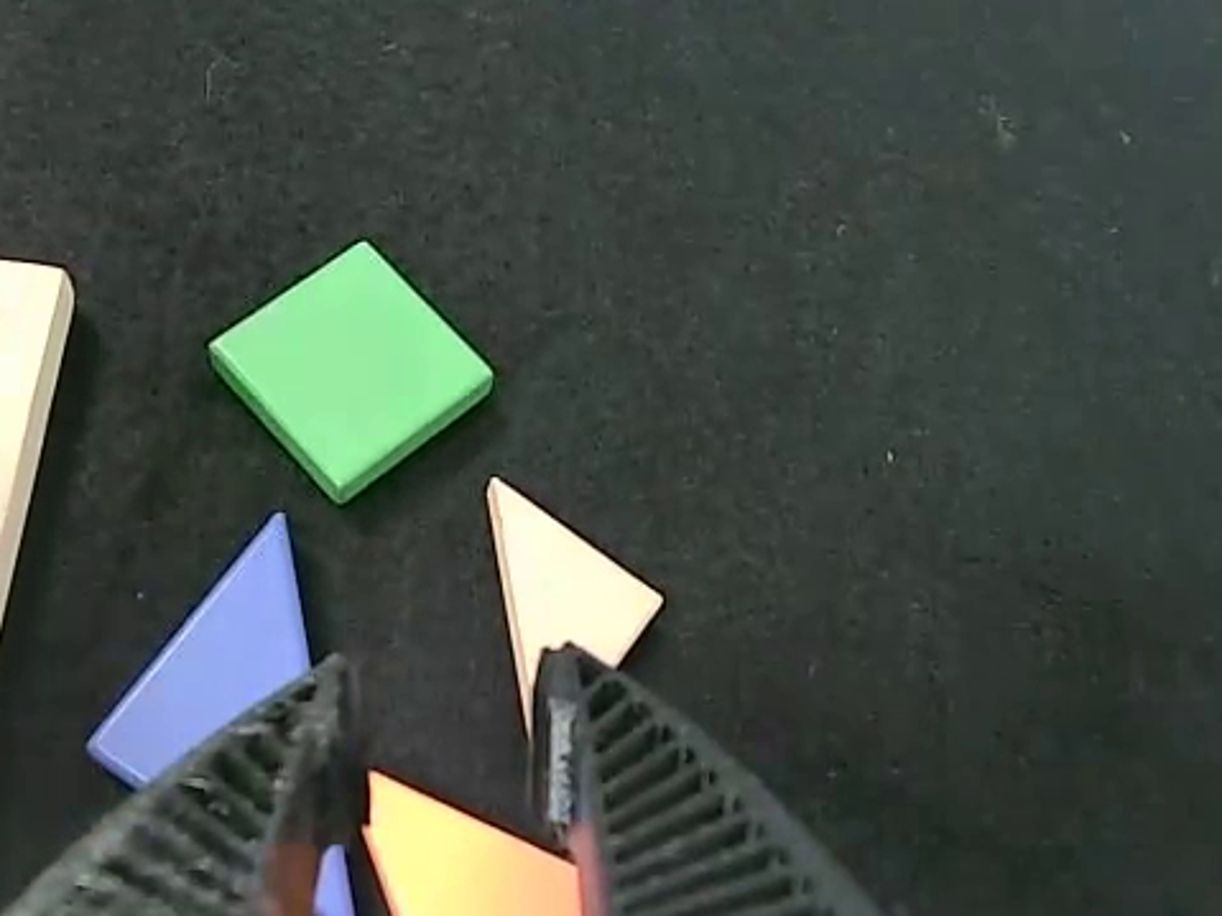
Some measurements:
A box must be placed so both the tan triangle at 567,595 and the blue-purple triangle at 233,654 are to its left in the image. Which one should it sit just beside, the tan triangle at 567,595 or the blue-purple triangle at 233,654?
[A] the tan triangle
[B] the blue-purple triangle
A
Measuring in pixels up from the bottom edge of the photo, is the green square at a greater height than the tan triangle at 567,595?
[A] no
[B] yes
B
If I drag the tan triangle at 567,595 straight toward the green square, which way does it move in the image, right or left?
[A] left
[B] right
A
